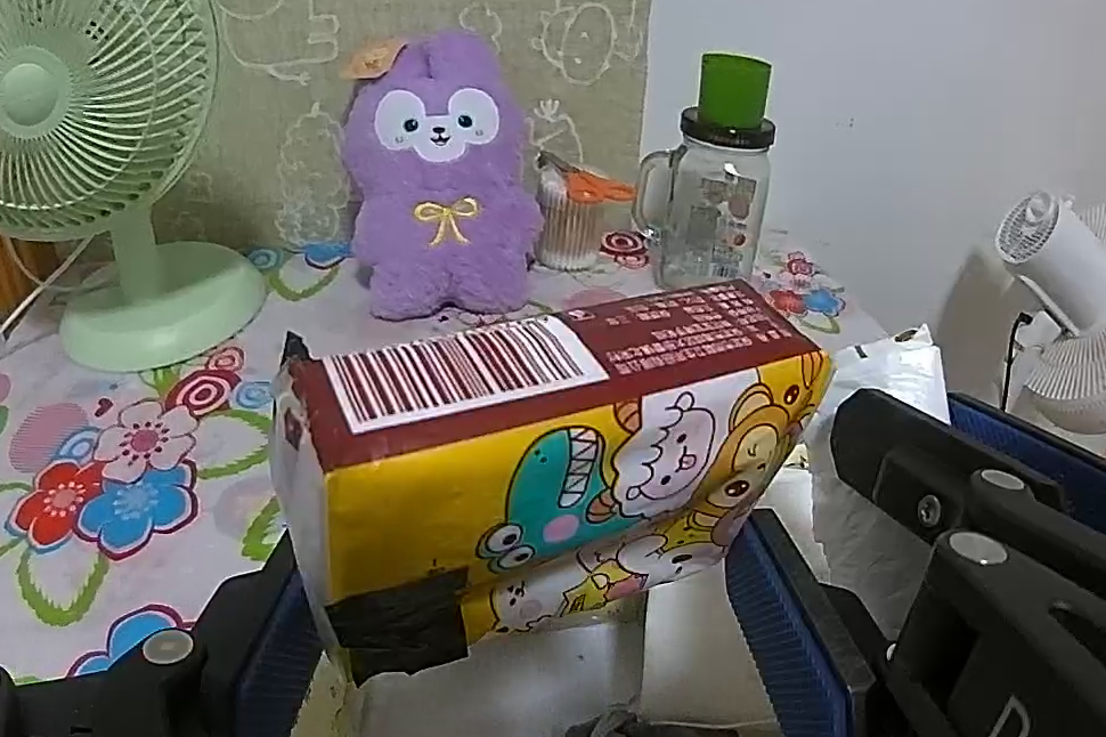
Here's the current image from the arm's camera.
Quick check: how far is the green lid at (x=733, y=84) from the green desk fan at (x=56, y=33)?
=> 17.4 inches
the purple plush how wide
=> 5.0 inches
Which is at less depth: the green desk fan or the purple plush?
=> the green desk fan
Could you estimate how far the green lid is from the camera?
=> 18.6 inches
